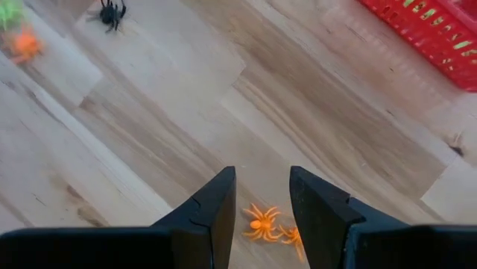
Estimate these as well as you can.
Input: Please say which is farther from the gripper's fingertips: the light green decoration at x=7, y=19 or the black spider at x=109, y=16.
A. the black spider B. the light green decoration
Output: B.
Input: So in this shot, is the black spider at x=109, y=16 right or left of the orange spider at x=262, y=223?
A. right B. left
Output: B.
Input: Judging by the image, which way, down or up, should the black spider at x=109, y=16 go to reach the orange spider at x=262, y=223?
A. down B. up
Output: A.
